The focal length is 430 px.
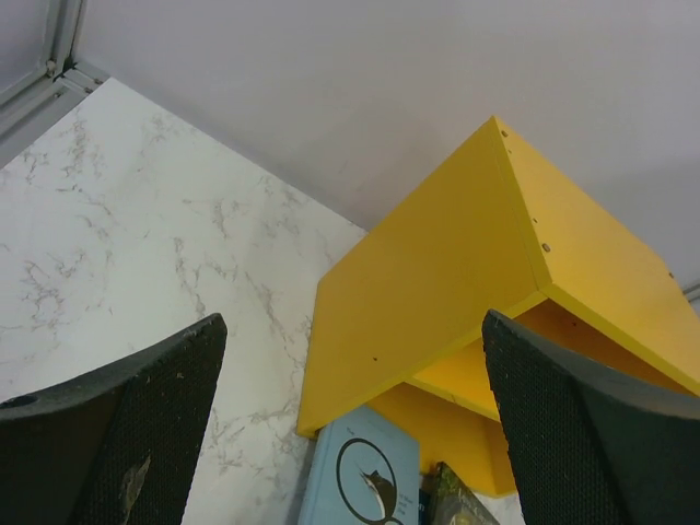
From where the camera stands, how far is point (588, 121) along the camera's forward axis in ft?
2.172

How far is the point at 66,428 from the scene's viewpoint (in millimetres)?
68

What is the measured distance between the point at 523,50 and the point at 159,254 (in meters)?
0.560

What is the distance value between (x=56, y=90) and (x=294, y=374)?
1.691ft

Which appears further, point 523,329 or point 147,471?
point 523,329

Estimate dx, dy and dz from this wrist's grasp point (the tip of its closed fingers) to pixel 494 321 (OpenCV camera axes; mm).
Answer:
(45, -1, -16)

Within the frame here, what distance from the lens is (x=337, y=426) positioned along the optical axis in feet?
1.620

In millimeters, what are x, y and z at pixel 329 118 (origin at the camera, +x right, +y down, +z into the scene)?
(-42, -233, 685)

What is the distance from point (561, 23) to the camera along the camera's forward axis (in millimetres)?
566

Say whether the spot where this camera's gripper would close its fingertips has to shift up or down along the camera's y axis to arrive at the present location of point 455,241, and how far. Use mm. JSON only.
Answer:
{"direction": "up", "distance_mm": 40}

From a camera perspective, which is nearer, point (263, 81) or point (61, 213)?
point (61, 213)

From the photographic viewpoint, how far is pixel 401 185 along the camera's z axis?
76.8 centimetres

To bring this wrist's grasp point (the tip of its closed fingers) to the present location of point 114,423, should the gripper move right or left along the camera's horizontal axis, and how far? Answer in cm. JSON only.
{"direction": "left", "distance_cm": 4.4}

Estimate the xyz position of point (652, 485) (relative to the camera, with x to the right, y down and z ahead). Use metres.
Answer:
(0.044, 0.033, 0.063)

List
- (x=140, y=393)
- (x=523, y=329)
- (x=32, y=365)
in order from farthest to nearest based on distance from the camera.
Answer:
(x=32, y=365), (x=523, y=329), (x=140, y=393)

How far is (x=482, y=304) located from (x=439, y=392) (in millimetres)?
115

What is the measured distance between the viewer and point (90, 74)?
637mm

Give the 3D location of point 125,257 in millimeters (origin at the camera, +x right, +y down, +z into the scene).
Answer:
(-268, -7, 493)

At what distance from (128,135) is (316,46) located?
0.294 m

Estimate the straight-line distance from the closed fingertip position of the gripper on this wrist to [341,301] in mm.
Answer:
410

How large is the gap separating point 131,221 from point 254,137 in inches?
10.65

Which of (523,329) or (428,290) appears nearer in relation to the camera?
(523,329)

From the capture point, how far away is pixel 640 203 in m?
0.765

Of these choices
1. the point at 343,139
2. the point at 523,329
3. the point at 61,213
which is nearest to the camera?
the point at 523,329

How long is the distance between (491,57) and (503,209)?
13.63 inches

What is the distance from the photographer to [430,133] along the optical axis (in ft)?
2.279

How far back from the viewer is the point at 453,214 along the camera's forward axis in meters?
0.429
